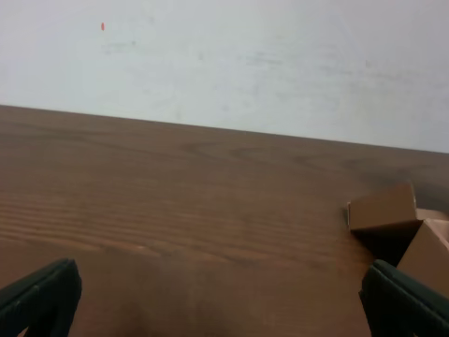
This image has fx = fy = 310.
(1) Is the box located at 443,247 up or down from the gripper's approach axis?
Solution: down
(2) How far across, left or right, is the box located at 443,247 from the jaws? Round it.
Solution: 7 inches right
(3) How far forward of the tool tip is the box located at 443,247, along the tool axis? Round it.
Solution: 4 inches
